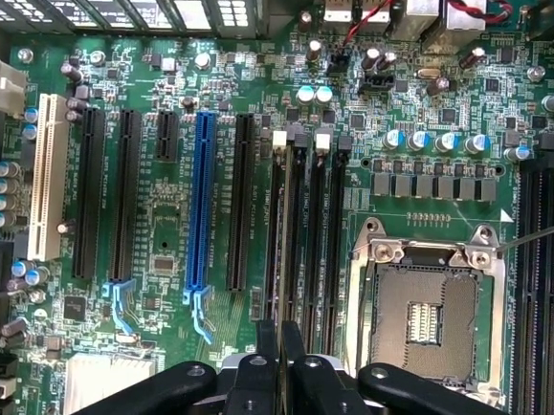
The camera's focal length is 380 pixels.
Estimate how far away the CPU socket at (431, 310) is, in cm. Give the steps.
Real size ≈ 7.8 cm
Endpoints: (348, 306), (503, 315)
Size in pixels = √((503 − 348)² + (315 − 306)²) = 155 px
Distance = focal length × real size ÷ size in pixels = 380 × 7.8 ÷ 155 = 19.1 cm
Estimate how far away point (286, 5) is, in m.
0.197
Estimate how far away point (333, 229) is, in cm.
19.3
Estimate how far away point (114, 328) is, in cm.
20.2
